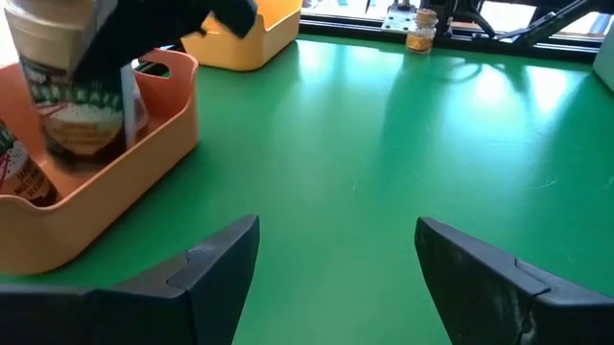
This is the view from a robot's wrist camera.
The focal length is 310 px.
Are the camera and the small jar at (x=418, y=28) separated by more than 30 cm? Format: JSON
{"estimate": true}

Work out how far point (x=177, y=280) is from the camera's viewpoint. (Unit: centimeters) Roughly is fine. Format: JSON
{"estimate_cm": 6}

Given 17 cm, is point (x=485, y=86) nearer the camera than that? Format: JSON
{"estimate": false}

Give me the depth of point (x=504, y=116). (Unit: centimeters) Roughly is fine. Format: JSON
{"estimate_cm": 35}

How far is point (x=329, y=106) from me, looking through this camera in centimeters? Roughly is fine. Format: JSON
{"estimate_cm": 36}

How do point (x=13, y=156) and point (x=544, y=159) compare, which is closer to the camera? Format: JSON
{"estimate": "point (x=13, y=156)"}

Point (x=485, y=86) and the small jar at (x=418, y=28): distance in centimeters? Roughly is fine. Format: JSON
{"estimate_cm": 15}

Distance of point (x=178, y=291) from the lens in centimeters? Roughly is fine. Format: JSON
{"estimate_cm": 6}

